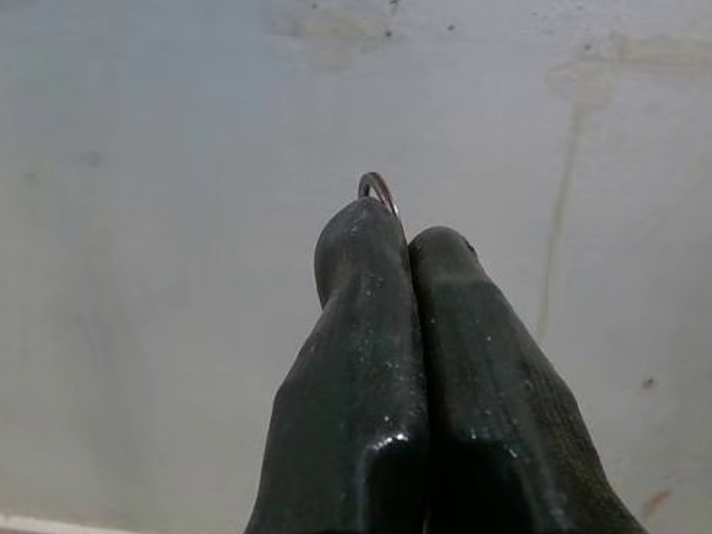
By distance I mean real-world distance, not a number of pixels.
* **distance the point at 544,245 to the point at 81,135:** 46.4 centimetres
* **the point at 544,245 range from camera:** 57.8 centimetres
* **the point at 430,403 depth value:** 6.3 centimetres
